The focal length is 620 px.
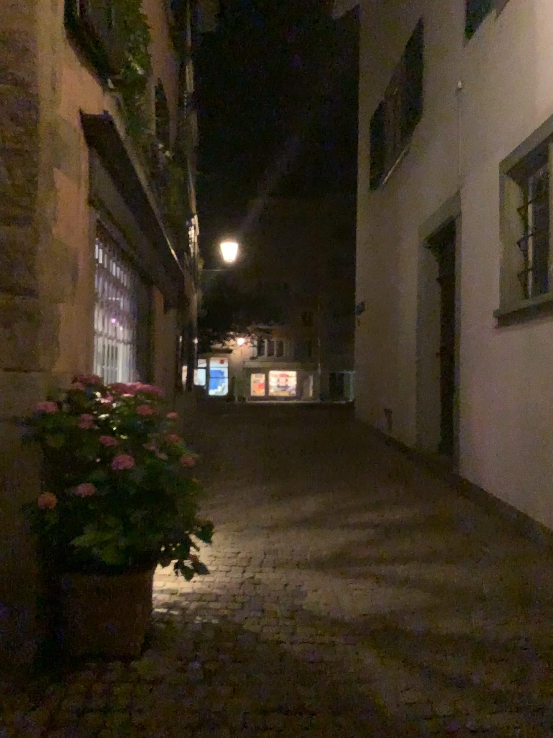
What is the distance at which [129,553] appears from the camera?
9.18ft

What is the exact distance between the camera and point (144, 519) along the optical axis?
2.94m

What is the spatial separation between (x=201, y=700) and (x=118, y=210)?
2.94 metres

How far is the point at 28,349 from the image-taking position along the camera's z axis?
2875mm

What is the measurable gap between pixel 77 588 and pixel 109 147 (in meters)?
2.50

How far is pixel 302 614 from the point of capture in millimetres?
3473

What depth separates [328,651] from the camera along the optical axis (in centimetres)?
305

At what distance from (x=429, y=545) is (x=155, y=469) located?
2539 millimetres

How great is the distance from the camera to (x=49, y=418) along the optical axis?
2.81m

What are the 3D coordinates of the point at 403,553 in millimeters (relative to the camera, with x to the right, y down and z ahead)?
(931, 1401, 4492)

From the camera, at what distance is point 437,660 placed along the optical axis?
297 centimetres

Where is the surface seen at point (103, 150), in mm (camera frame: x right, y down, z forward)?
(-1026, -1260, 3686)

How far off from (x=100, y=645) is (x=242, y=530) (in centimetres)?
213

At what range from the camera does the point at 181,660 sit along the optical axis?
2895mm

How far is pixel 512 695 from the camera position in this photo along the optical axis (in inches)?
106

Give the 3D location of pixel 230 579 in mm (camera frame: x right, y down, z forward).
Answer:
(-288, 1400, 3955)

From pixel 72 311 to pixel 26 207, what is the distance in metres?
0.65

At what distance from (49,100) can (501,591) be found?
147 inches
